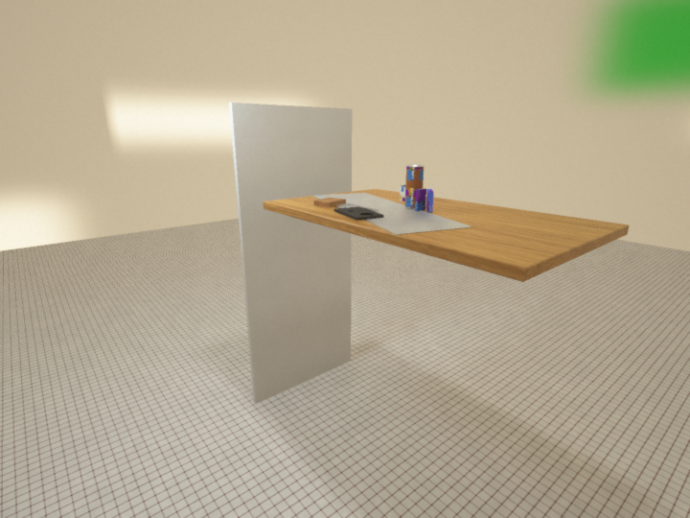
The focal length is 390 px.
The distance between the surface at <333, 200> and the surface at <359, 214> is 0.199 meters.
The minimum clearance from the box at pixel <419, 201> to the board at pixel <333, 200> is 0.248 meters.
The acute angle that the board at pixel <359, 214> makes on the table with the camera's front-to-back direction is 26 degrees.
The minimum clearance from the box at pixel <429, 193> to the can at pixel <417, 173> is 0.014 meters.
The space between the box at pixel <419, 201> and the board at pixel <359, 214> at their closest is 0.137 meters.
